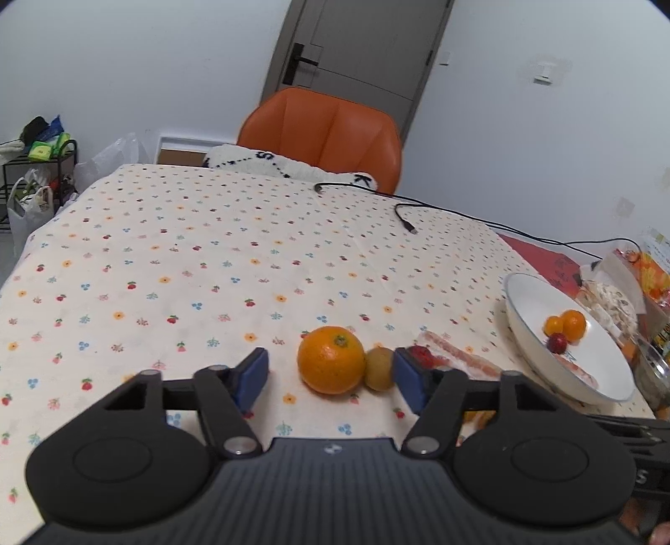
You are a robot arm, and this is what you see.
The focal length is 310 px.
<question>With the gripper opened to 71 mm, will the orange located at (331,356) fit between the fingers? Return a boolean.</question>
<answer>true</answer>
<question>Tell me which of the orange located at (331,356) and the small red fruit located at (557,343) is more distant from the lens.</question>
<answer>Probably the small red fruit.</answer>
